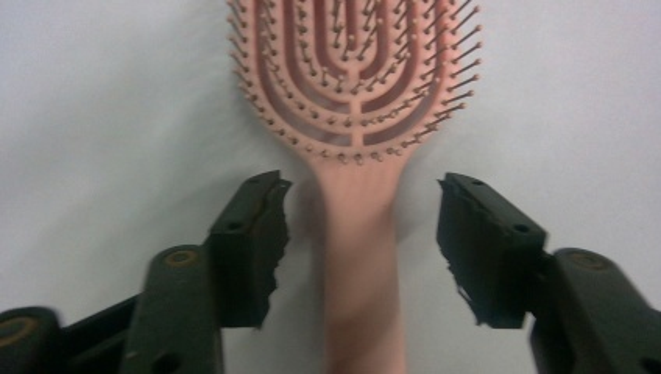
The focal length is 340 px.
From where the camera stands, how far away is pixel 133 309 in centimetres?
6.6

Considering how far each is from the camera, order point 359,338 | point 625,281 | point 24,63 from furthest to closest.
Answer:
point 24,63 > point 359,338 > point 625,281

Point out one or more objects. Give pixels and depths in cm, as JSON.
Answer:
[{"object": "hairbrush handle", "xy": [359, 257], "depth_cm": 8.8}]

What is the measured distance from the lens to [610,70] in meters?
0.120

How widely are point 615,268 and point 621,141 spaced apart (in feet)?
0.283

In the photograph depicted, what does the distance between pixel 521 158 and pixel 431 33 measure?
0.185 ft

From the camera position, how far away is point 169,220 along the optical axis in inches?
4.84

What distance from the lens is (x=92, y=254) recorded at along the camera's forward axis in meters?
0.124

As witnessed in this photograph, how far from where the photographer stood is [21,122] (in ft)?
0.387

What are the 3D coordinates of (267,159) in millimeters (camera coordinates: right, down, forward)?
(-23, -10, 121)

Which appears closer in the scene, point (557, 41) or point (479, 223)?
point (479, 223)

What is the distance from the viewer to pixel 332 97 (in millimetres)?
105

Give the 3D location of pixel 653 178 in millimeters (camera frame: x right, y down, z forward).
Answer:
(120, -3, 125)

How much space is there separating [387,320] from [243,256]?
0.042 meters

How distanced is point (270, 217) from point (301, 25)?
0.061 m

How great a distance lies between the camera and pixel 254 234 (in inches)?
2.86

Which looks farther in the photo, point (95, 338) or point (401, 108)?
point (401, 108)

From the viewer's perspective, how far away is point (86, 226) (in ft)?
0.402
